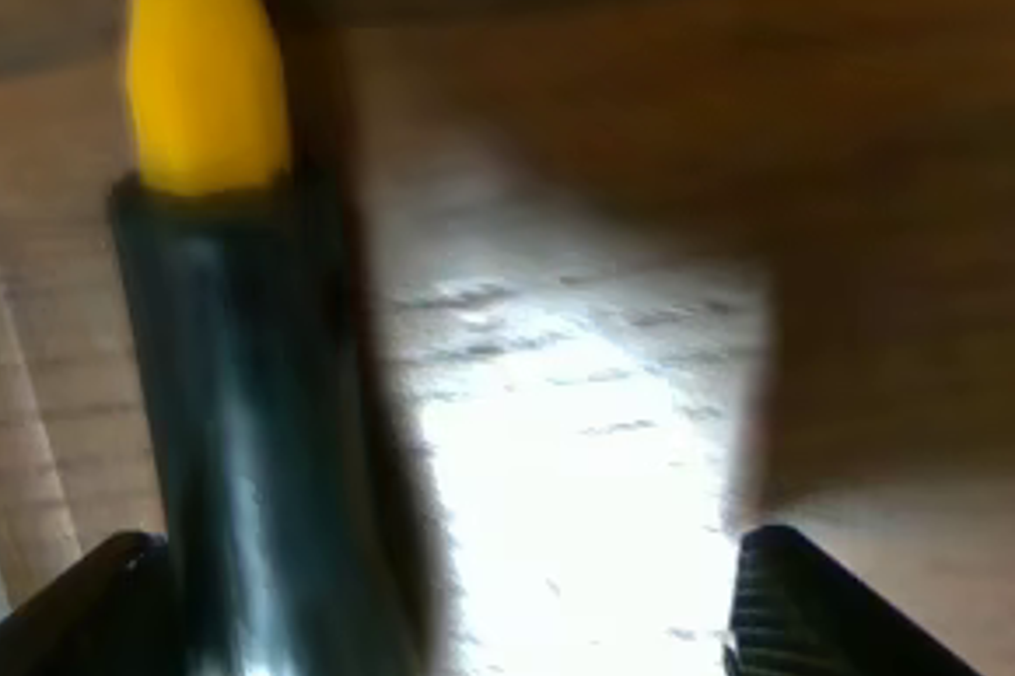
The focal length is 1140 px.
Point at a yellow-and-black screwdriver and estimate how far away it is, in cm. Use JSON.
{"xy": [225, 215], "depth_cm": 8.7}
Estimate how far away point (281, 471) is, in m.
0.091
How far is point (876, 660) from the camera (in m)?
0.069
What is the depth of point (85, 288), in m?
0.108
